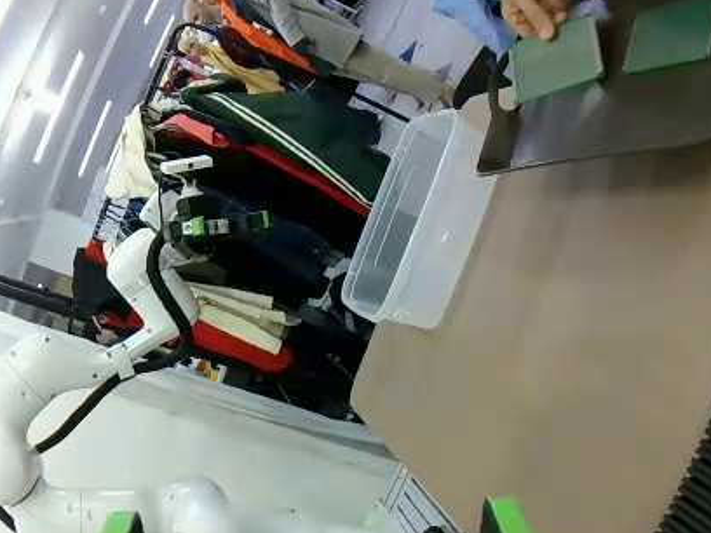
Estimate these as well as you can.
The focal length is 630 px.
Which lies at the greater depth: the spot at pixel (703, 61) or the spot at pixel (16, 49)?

the spot at pixel (16, 49)

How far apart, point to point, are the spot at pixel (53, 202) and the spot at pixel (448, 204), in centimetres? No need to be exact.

641 centimeters

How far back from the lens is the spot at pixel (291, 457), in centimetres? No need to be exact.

206 centimeters

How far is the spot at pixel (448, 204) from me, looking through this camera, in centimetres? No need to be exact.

87 centimeters

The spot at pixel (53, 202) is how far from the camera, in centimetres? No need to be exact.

627 centimeters

